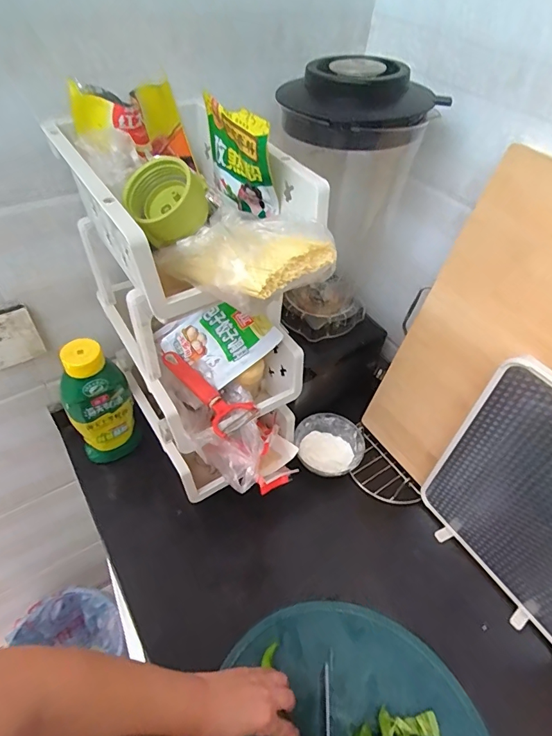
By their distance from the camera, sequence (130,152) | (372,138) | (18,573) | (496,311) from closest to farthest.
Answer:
(130,152), (372,138), (496,311), (18,573)

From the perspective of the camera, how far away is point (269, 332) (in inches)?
22.99

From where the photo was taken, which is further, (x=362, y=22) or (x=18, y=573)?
(x=18, y=573)

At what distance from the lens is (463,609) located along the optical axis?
0.63 meters

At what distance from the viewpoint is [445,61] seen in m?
0.57

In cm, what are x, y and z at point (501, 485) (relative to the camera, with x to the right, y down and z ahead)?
(30.3, 15.8, 58.3)

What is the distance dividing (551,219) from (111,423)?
65.6 cm

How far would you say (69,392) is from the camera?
2.071ft

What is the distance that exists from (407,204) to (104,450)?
0.62m

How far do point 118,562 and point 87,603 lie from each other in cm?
40.0

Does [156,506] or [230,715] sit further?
[156,506]

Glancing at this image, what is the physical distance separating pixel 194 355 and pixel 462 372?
0.39m

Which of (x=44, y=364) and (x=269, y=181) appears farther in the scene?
(x=44, y=364)

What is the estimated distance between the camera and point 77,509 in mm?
978

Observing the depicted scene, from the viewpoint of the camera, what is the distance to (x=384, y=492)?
750mm

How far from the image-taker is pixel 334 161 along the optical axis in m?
0.73

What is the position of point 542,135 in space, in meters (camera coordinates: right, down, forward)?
(0.309, -0.270, 0.503)

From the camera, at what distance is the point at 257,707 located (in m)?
0.45

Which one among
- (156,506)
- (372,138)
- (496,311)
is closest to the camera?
(372,138)

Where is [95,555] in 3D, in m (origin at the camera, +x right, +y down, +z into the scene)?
(-0.489, 0.510, 1.178)

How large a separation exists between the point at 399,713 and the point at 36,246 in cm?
73.8

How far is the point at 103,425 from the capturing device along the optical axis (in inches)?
26.70

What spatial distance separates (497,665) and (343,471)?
1.088 feet
